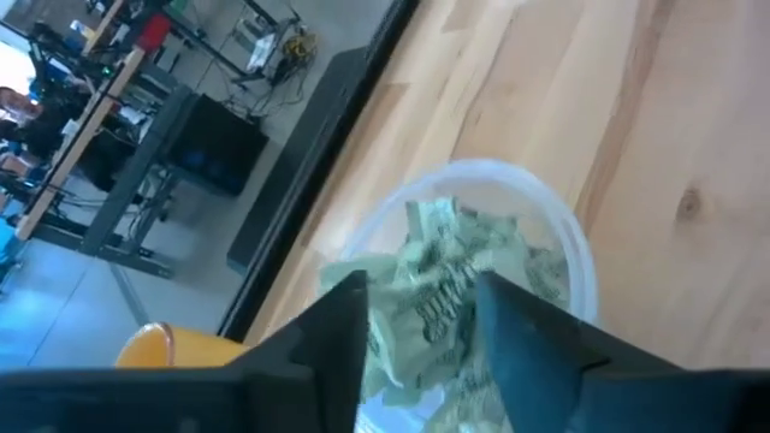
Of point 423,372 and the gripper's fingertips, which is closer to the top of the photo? the gripper's fingertips
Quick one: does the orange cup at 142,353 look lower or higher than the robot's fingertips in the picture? lower
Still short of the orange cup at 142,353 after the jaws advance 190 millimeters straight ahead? no
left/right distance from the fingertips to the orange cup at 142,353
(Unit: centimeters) left by 16.0 centimeters
